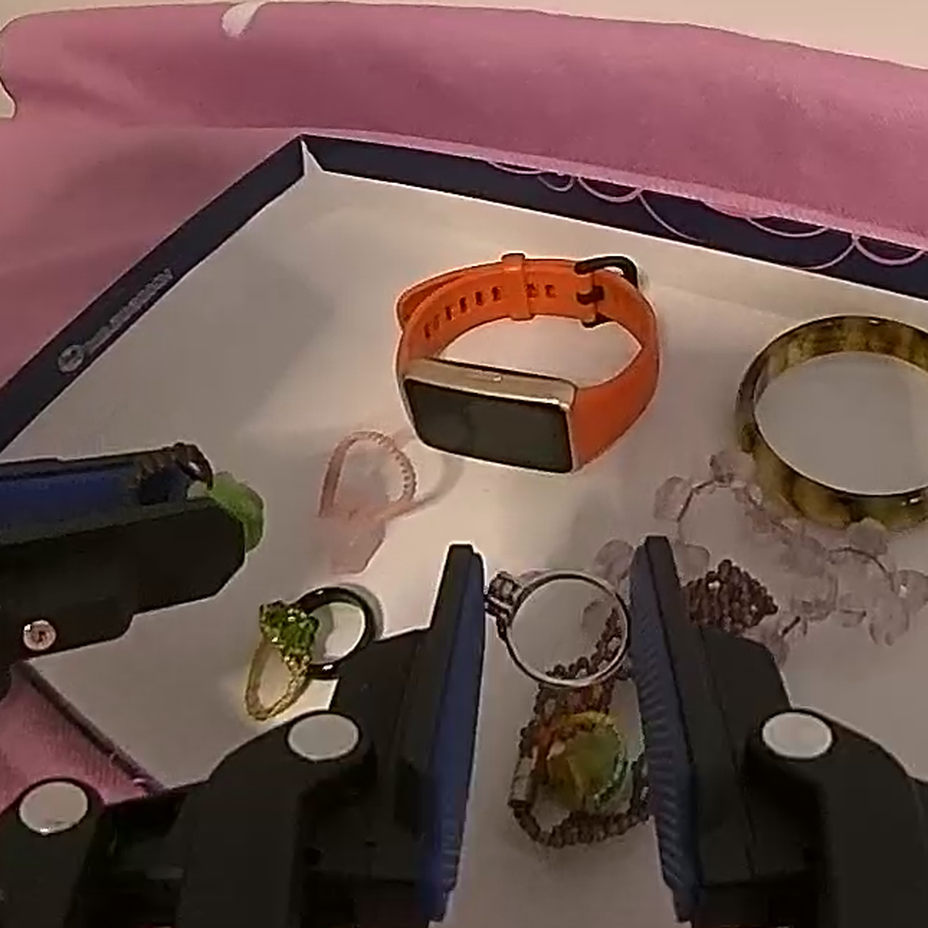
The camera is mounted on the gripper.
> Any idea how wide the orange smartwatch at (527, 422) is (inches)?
About 2.4 inches
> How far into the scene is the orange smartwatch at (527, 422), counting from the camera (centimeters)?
About 19.5 centimeters
